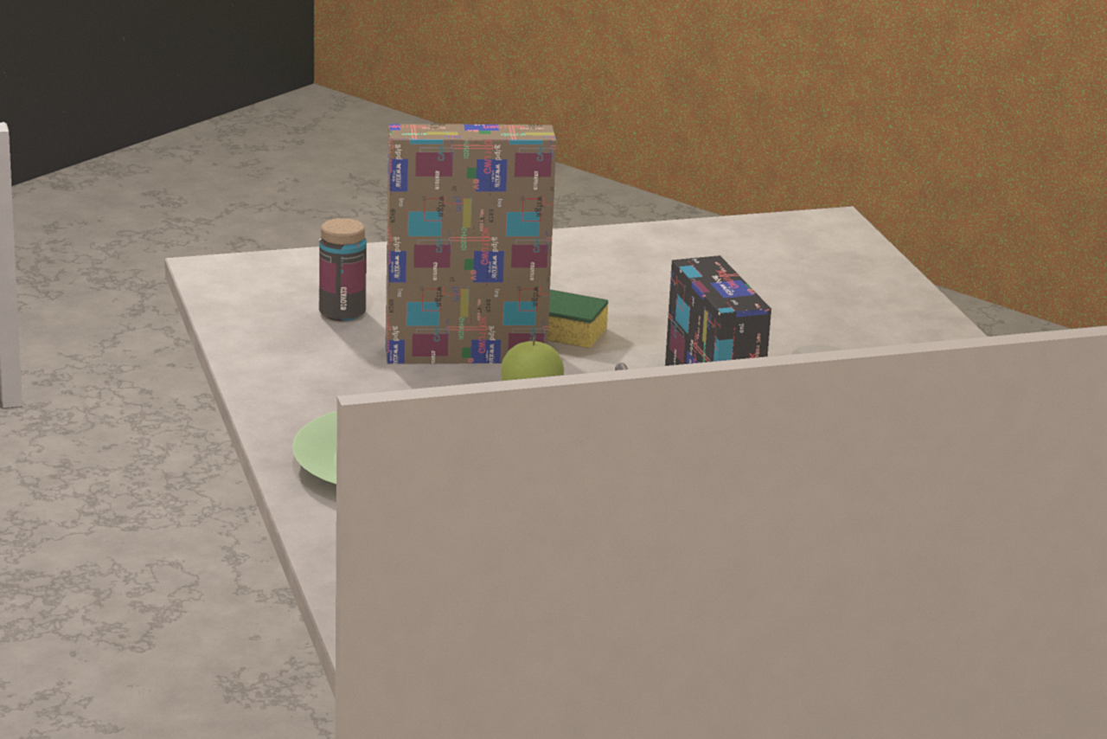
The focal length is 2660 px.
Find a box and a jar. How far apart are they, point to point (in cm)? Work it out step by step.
Box: pixel (468, 240), depth ≈ 324.9 cm
Jar: pixel (342, 269), depth ≈ 338.3 cm
Offset in the image plane ≈ 16.7 cm
Depth offset = 338.3 - 324.9 = 13.4 cm
Total distance = √(offset in the image plane² + depth offset²) = √(16.7² + 13.4²) = 21.4 cm
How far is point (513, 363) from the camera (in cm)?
319.5
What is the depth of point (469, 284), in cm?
327.4
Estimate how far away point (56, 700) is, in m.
3.984
